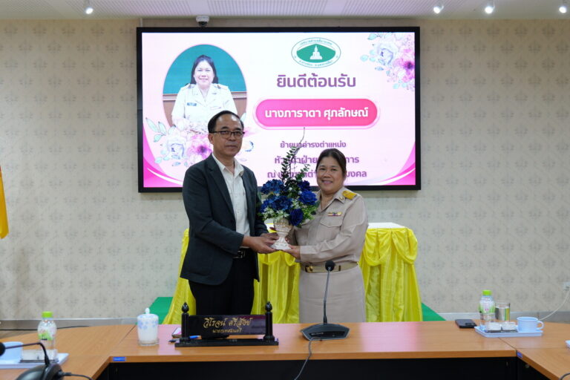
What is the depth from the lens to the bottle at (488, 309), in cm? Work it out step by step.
Edges: (485, 289), (485, 323)
True size across the line of sight ≈ 14.2 cm
Size in pixels = 323 - 289 = 34 px
Focal length ≈ 740 px
Depth = focal length · true size / size in pixels = 740 · 14.2 / 34 = 309.1 cm
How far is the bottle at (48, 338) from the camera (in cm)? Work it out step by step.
Edges: (49, 311), (50, 359)
True size across the line of sight ≈ 16.9 cm
Size in pixels = √((50 - 49)² + (359 - 311)²) = 48 px
Depth = focal length · true size / size in pixels = 740 · 16.9 / 48 = 260.5 cm
